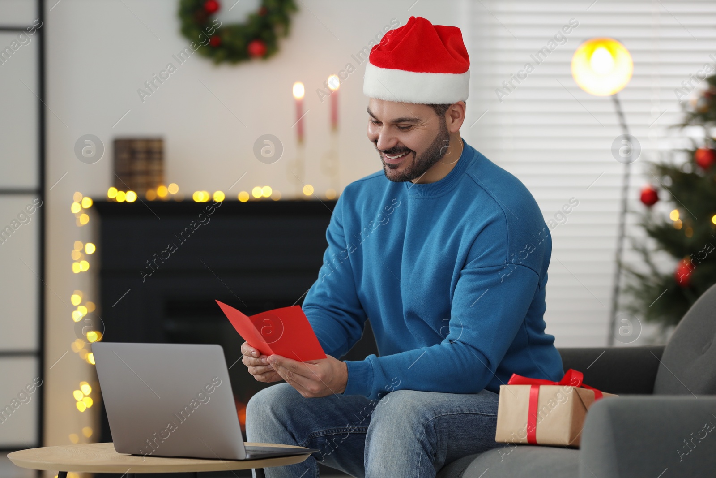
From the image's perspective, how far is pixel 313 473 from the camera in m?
2.81

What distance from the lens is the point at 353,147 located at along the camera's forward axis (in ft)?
20.2

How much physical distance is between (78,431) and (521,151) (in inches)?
86.5

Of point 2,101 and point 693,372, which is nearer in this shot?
point 693,372

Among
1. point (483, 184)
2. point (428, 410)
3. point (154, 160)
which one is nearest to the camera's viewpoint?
point (428, 410)

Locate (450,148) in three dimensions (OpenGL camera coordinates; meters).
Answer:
(0.20, 0.19, -3.19)

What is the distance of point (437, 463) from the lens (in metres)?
2.57

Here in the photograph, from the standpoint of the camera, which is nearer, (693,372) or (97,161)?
(693,372)

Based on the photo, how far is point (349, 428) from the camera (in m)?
2.93

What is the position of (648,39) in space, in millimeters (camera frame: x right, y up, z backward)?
(1279, 878, -6539)

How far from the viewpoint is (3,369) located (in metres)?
5.76

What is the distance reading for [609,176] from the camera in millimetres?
6457

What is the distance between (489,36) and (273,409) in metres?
3.75

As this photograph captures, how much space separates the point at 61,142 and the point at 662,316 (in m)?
2.45

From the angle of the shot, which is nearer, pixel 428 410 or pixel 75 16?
pixel 428 410

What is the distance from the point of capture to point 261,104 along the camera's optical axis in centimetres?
602

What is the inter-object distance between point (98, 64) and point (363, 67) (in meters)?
1.07

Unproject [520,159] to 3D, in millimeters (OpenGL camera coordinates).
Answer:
(698, 343, -6395)

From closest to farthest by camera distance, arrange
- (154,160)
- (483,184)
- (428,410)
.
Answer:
(428,410), (483,184), (154,160)

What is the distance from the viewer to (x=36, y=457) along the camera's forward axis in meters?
2.19

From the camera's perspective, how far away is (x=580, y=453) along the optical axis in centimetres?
216

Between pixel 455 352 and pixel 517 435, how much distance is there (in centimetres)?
22

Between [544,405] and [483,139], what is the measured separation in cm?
393
